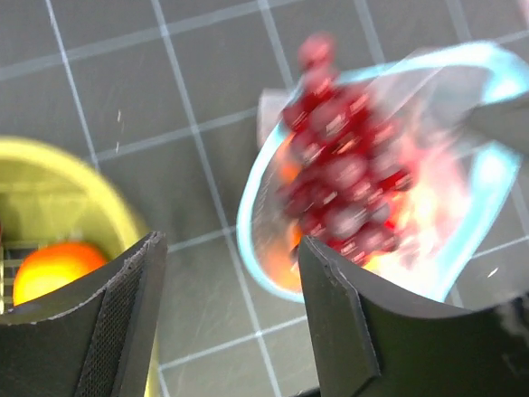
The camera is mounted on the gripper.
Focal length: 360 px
Laterally, the red fruit at 295,118 lies away from the gripper tips by 33 mm right.
Ignoring sideways offset, the red fruit at 295,118 is ahead of the fingertips along the gripper's pointing direction by 74 mm.
